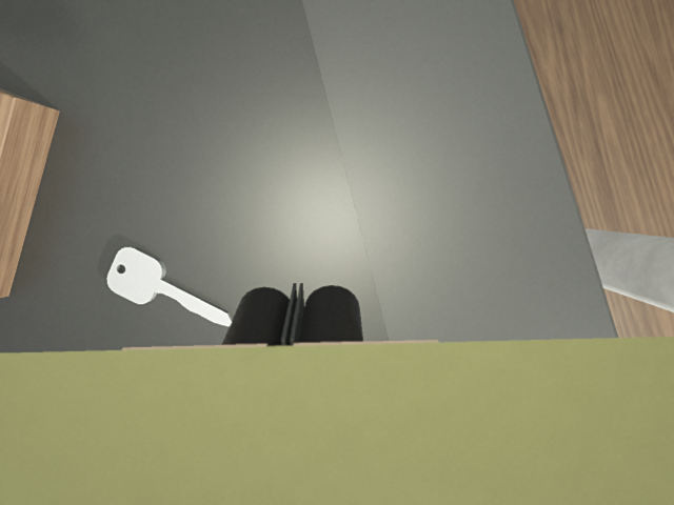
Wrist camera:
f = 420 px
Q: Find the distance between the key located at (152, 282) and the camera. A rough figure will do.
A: 7 in
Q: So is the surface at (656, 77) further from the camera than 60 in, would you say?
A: No
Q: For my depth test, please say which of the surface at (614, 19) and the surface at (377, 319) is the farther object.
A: The surface at (614, 19)
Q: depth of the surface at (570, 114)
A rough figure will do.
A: 41 in
